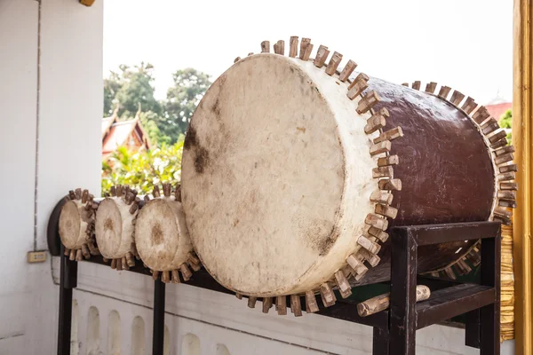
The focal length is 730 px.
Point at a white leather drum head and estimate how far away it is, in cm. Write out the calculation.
Position in the image: (274, 177)
Opposite edges: (269, 294), (282, 56)
Apparent size = √((282 - 269)² + (294 - 56)²) = 238 px
True size ≈ 86.7 cm
Distance = focal length · true size / apparent size = 730 · 86.7 / 238 = 265.9 cm
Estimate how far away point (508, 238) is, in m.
3.221
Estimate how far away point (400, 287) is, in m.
2.509
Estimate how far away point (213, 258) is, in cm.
291.0
